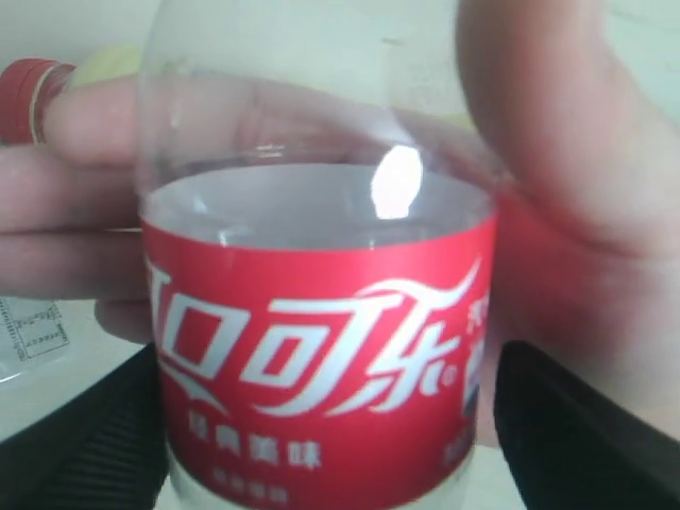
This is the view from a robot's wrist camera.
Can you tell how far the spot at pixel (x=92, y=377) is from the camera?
25.4 centimeters

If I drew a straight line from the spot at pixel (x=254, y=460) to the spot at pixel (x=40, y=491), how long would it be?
2.9 centimeters

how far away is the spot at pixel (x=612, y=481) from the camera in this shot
6.9 centimeters

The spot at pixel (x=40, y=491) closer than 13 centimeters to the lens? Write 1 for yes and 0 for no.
1

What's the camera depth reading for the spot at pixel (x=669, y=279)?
8.7 centimeters

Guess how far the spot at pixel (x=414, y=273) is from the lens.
7.6 centimeters

